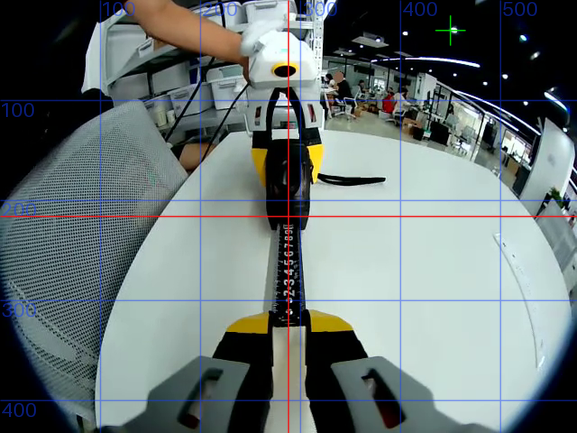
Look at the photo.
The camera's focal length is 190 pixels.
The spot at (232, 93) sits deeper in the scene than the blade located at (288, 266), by eighty-six centimetres.
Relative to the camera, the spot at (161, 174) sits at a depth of twenty-seven centimetres.
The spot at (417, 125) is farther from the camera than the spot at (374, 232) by two hundred ninety-two centimetres.
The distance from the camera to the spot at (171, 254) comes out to eighteen centimetres.
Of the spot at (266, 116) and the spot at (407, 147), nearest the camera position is the spot at (266, 116).
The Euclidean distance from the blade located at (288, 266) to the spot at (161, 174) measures twenty-eight centimetres.
